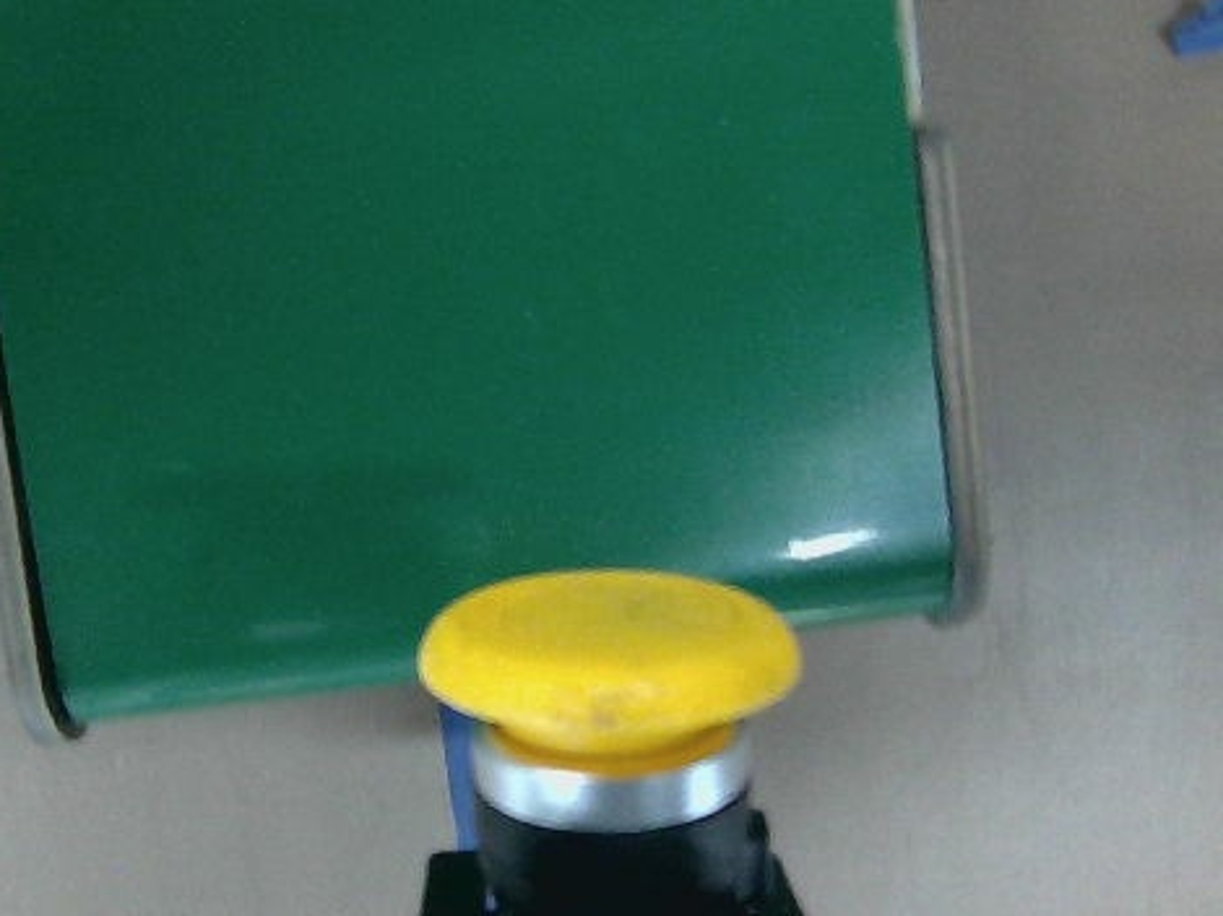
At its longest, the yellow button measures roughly 0.042 m.
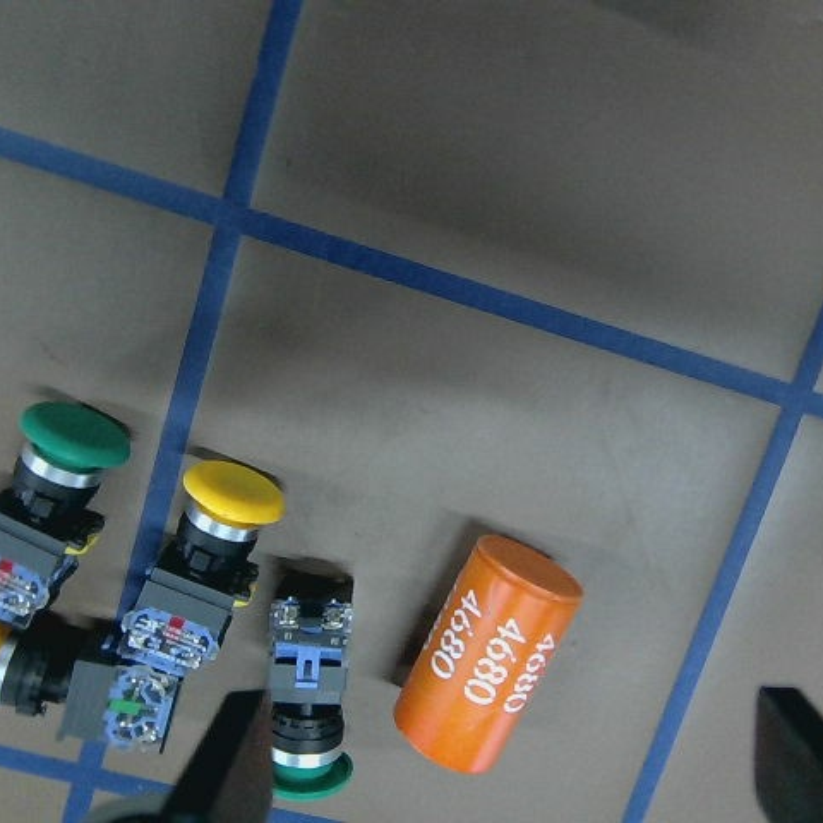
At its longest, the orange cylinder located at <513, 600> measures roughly 0.087 m.
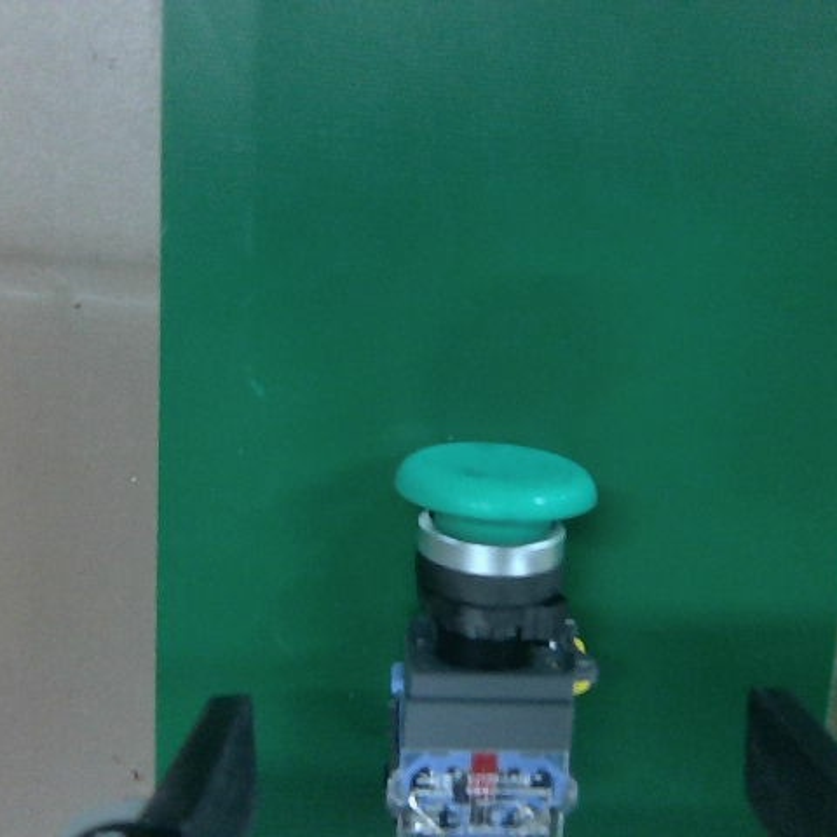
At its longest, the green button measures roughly 0.038 m.
